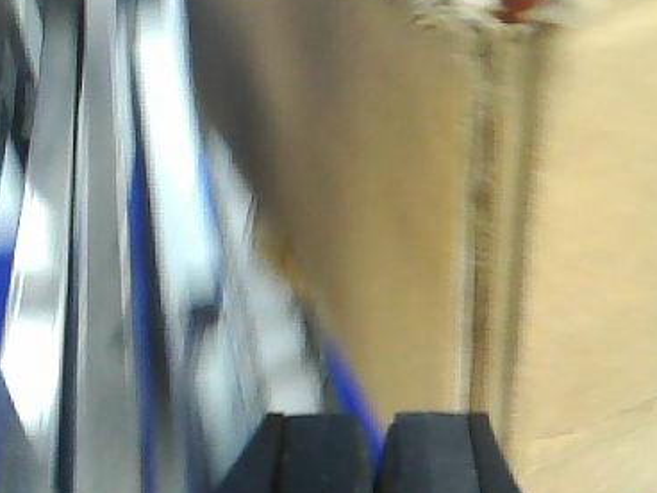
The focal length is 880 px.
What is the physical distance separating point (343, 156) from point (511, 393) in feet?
0.281

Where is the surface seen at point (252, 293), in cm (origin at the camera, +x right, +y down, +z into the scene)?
(-3.6, 2.2, 41.5)

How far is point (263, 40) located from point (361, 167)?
84 millimetres

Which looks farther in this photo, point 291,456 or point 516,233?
point 516,233

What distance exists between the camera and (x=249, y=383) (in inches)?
15.15

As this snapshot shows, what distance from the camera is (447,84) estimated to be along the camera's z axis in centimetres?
18.0

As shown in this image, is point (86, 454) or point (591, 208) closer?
point (591, 208)

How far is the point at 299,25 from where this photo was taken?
26.5cm

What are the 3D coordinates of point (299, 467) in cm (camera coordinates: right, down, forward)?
(-0.3, 2.3, 9.4)

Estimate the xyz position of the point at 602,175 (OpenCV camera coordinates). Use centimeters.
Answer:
(5.9, -1.5, 18.6)

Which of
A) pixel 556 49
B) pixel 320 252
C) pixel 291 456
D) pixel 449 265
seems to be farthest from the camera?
pixel 320 252

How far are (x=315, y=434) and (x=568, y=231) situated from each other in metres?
0.110

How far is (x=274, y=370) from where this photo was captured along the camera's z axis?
387 mm

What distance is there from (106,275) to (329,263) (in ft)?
0.554

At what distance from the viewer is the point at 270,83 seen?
1.043 feet

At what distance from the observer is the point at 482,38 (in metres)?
0.165

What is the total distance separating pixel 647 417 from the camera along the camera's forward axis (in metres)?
0.259

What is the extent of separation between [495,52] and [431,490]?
10.0 cm

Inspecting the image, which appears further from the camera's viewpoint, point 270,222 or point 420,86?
point 270,222

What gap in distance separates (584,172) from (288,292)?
0.221 m

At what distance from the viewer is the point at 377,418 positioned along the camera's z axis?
308 millimetres

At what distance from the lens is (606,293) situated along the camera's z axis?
0.697 feet

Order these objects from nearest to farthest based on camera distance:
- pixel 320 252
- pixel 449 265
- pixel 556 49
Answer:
pixel 556 49 < pixel 449 265 < pixel 320 252
